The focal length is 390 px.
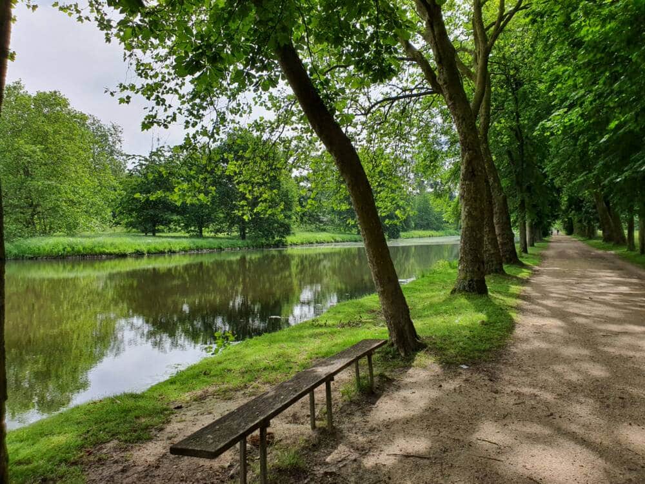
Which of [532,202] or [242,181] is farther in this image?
[532,202]

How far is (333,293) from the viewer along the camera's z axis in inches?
645

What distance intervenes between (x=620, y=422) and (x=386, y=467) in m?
2.45

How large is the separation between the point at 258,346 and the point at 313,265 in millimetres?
18664

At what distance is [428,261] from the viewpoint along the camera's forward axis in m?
29.4

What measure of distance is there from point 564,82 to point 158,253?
35.3m

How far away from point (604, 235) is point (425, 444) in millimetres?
35399

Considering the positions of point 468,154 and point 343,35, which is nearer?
point 343,35

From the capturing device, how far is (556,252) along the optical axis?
25.2m

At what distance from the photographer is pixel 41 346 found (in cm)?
916

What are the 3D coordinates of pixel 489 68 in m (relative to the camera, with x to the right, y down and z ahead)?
(7.71, -7.98, 17.86)

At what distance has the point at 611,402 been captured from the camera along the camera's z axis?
427cm

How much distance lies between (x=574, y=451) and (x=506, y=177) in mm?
21794

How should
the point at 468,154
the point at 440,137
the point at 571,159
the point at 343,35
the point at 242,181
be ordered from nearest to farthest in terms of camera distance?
the point at 343,35 < the point at 242,181 < the point at 468,154 < the point at 571,159 < the point at 440,137

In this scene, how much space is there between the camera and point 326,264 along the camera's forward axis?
2777 cm

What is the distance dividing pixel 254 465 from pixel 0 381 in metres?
2.08

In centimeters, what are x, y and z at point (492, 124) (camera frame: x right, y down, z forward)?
(809, -557, 1845)

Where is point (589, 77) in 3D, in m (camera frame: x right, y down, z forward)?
(6.68, -4.13, 9.71)

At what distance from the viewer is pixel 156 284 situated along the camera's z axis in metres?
18.4

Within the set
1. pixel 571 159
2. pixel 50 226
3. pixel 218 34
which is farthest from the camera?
pixel 50 226

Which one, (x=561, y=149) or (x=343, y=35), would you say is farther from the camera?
(x=561, y=149)

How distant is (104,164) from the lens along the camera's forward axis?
56844 mm

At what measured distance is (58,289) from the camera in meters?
16.8
